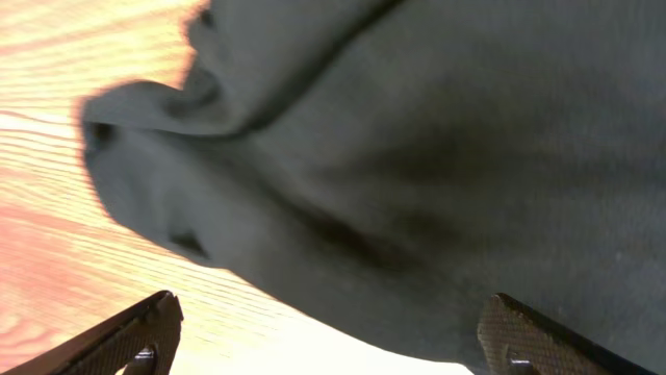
**Move the end effector until it points at the black fabric at (x=396, y=157) — how far in each direction, sideways and vertical (meters)? Round it.**
0.03 right; 0.02 up

**Estimate the distance between the camera and the black fabric at (x=396, y=157). Give it in meters. Round it. Number only.**
0.16

